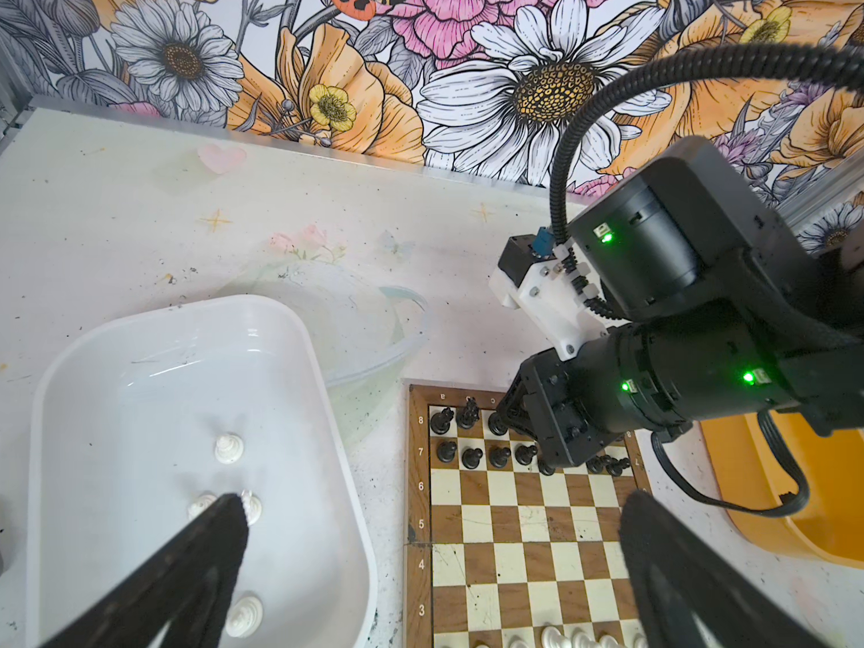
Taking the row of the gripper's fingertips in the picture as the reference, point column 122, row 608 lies below it.
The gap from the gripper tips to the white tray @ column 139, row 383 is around 315 millimeters.
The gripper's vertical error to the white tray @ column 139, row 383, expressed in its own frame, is 106 millimeters down.
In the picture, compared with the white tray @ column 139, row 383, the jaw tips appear lower.
